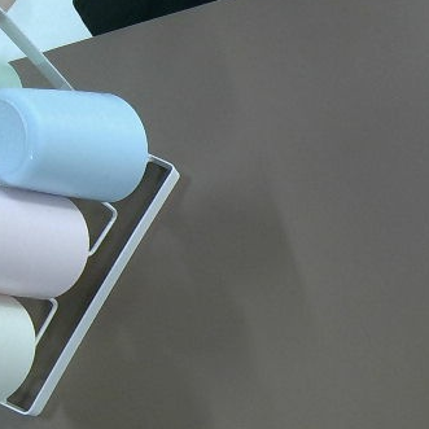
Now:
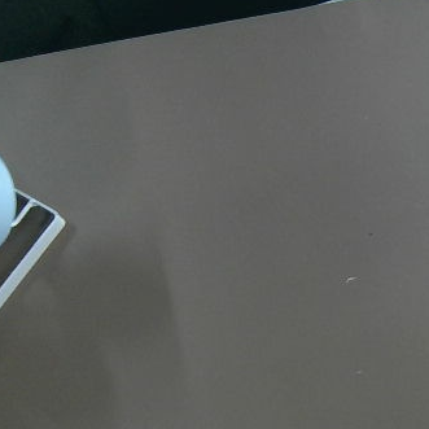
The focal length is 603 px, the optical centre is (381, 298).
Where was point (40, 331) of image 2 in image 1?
[169, 275]
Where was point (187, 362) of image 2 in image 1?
[308, 294]
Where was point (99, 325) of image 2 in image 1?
[222, 267]
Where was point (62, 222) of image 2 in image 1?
[178, 174]
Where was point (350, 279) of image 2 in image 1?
out of view
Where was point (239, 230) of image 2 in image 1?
[343, 168]
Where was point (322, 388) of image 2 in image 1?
out of view
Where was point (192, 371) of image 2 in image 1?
[314, 302]
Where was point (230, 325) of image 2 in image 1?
[344, 258]
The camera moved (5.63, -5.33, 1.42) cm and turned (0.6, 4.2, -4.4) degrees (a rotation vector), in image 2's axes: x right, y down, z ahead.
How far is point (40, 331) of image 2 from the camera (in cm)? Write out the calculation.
In image 1: (169, 275)
Lens distortion: small
With the camera's turn undone = (169, 275) rotated by (-0.6, -4.2, 4.4) degrees = (120, 262)
Disparity in x = 120 - 40 = 80 px
Pixels from centre = 120 - 381 = -261 px
Depth = (focal length × move right - pixels from centre × move ahead) / disparity = (603 × 5.63 - (-261) × 1.42) / 80 = (3394.89 - (-370.62)) / 80 = 3765.51 / 80 = 47.1 cm
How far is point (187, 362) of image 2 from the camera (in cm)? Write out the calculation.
In image 1: (308, 294)
Lens distortion: small
With the camera's turn undone = (308, 294) rotated by (-0.6, -4.2, 4.4) degrees = (263, 293)
Disparity in x = 263 - 187 = 76 px
Pixels from centre = 263 - 381 = -118 px
Depth = (focal length × move right - pixels from centre × move ahead) / disparity = (603 × 5.63 - (-118) × 1.42) / 76 = (3394.89 - (-167.56)) / 76 = 3562.45 / 76 = 46.9 cm
